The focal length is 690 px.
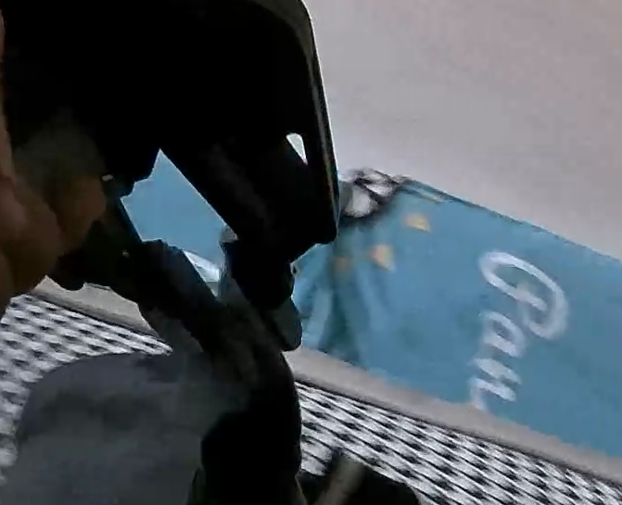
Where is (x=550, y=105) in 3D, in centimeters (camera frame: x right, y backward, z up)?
(24.3, -66.5, 15.2)

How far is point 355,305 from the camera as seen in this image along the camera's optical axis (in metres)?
0.591

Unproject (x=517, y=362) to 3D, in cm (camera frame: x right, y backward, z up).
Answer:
(17.8, -56.9, -9.0)

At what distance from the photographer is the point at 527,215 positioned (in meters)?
0.675

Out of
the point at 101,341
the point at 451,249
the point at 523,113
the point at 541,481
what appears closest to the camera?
the point at 541,481

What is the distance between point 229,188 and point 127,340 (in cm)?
38.7

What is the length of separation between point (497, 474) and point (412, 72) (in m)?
0.406

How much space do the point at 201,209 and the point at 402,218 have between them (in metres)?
0.182

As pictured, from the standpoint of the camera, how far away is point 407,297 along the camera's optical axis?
58.9 centimetres

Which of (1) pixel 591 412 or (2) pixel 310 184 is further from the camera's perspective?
(1) pixel 591 412

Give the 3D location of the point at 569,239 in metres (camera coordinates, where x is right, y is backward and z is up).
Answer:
(0.261, -0.668, 0.017)

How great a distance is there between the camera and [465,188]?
686 millimetres

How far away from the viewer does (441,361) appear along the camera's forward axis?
0.576 m

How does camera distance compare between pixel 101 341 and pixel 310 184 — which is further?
pixel 101 341

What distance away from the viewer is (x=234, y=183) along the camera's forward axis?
7.72 inches

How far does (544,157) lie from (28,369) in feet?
1.694

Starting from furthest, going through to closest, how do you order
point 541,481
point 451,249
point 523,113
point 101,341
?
point 523,113, point 451,249, point 101,341, point 541,481

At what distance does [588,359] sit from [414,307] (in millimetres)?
160

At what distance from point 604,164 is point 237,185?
1.857 ft

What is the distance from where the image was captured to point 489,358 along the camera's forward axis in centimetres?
57.3

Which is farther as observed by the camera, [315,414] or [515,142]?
[515,142]

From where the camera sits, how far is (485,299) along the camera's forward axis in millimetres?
582

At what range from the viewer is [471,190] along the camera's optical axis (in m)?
0.685
